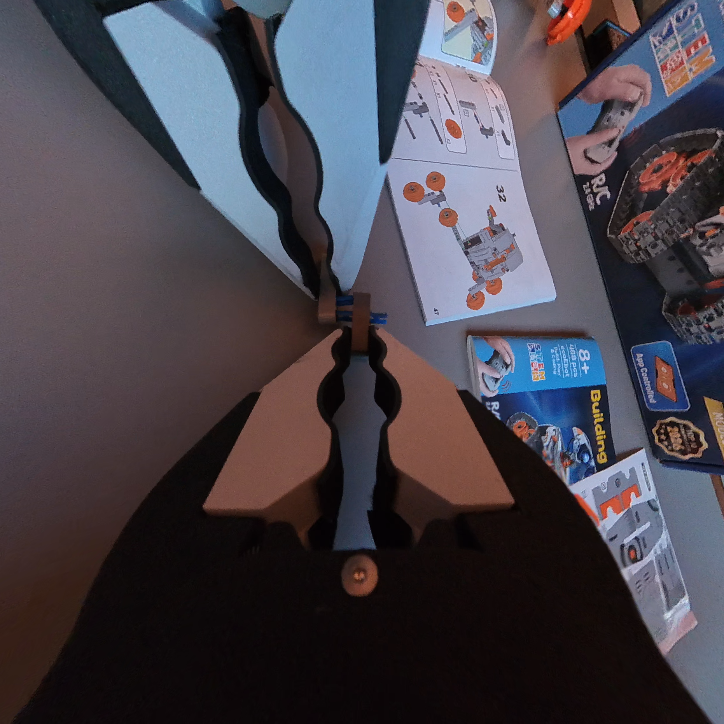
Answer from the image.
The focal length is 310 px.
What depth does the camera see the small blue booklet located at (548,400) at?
About 0.206 metres.

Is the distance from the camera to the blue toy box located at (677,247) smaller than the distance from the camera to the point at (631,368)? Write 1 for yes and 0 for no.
1

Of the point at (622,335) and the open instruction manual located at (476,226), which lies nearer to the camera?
The open instruction manual located at (476,226).

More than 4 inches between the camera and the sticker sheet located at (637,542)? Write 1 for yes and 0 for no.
1

